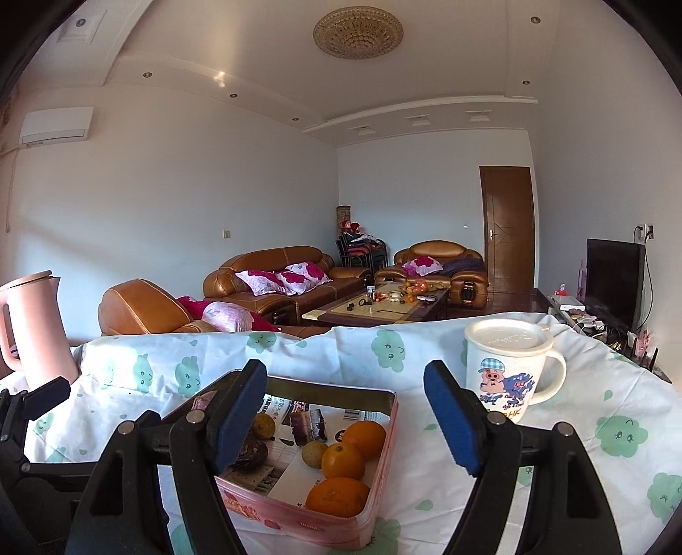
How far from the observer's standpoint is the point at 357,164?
446.2 cm

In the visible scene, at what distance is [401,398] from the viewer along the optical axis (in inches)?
11.55

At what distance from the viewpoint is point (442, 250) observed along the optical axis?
3.75m

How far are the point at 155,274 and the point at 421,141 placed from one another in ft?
14.43

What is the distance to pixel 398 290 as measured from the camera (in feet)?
7.36

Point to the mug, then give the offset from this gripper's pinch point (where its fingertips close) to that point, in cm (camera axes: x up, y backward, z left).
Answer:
(509, 363), offset (-2.5, -6.4, -14.5)

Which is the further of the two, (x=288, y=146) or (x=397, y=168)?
(x=397, y=168)

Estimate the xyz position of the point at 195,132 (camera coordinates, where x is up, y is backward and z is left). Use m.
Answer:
(1.807, -2.164, 1.663)

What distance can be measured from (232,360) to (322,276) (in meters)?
2.98

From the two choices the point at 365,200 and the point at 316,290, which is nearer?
the point at 316,290

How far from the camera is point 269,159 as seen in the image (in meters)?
3.21

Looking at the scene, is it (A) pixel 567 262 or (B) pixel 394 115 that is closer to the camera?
(A) pixel 567 262

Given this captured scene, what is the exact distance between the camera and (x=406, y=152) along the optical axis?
4.03 m

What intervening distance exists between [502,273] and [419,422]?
170.40 inches

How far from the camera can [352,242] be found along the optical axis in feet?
13.94

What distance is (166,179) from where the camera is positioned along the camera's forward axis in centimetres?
199.9

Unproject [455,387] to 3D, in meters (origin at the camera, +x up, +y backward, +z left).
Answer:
(-0.035, -0.088, -0.042)

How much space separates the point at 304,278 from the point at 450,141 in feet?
11.08
